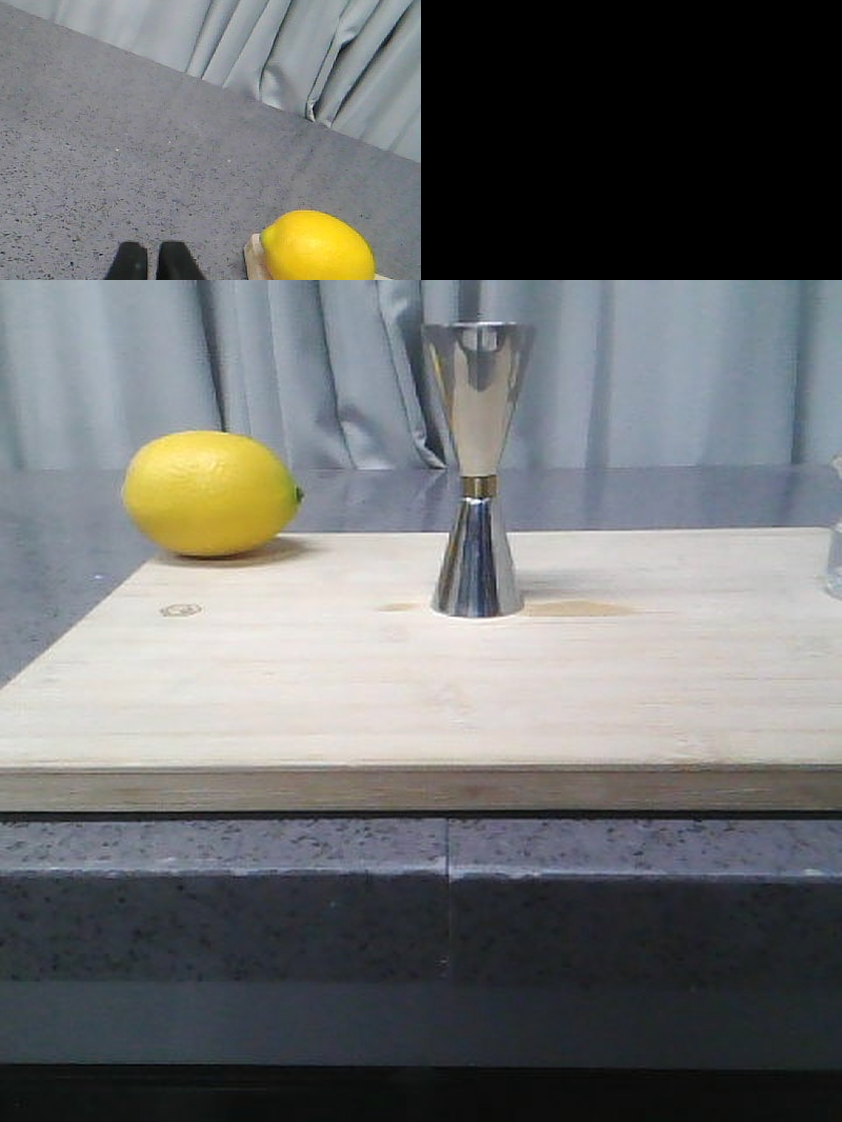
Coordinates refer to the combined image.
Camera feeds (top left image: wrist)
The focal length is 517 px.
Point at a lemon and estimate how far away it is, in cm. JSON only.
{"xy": [319, 256], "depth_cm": 37.0}
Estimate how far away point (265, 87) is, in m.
0.762
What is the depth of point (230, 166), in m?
0.573
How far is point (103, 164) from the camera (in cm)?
48.3
